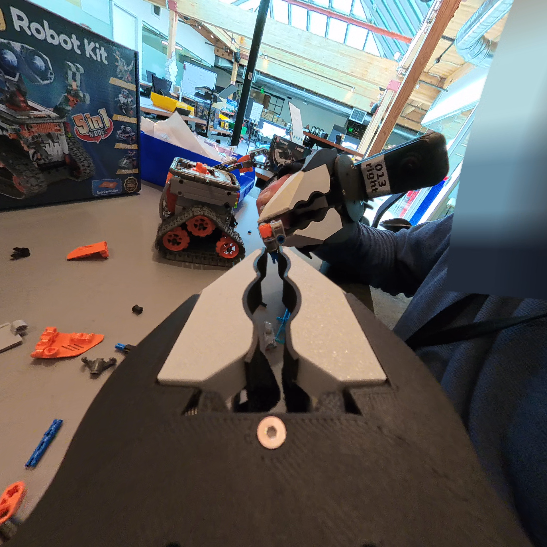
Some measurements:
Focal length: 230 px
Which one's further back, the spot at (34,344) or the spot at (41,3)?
spot at (41,3)

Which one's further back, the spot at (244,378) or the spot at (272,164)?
spot at (272,164)

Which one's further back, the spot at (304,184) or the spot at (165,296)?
spot at (165,296)

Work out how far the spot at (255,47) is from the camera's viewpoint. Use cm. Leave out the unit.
124.1

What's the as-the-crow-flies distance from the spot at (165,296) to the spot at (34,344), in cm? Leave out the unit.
11.3

